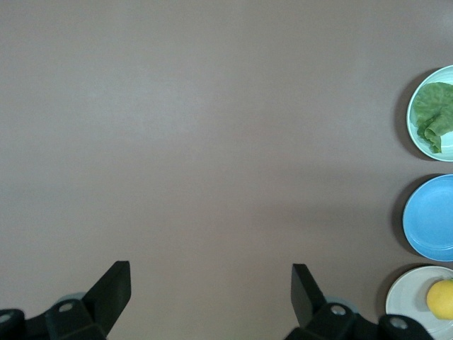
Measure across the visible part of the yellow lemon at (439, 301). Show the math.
Physical size: about 7.7 cm
Edges: (439, 281), (439, 318)
Apparent size = 318 - 281 = 37 px
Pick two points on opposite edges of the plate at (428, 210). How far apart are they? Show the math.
Physical size: about 17.4 cm
Edges: (427, 180), (427, 257)
Apparent size = 257 - 180 = 77 px
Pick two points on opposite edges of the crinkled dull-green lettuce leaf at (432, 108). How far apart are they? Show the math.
Physical size: about 14.4 cm
Edges: (432, 83), (432, 151)
Apparent size = 151 - 83 = 68 px
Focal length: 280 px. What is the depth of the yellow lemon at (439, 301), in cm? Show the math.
Depth = focal length * physical size / apparent size = 280 * 7.7 / 37 = 58.3 cm
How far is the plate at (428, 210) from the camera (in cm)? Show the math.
Depth = focal length * physical size / apparent size = 280 * 17.4 / 77 = 63.3 cm
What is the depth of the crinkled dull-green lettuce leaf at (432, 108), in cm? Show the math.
Depth = focal length * physical size / apparent size = 280 * 14.4 / 68 = 59.3 cm
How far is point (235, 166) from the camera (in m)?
0.619
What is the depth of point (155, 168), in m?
0.625
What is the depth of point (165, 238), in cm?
64.7
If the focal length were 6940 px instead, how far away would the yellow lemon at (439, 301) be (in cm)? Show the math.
Depth = focal length * physical size / apparent size = 6940 * 7.7 / 37 = 1444.3 cm
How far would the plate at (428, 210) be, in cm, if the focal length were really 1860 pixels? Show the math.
Depth = focal length * physical size / apparent size = 1860 * 17.4 / 77 = 420.3 cm
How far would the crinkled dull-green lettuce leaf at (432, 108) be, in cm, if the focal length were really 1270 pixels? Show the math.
Depth = focal length * physical size / apparent size = 1270 * 14.4 / 68 = 268.9 cm
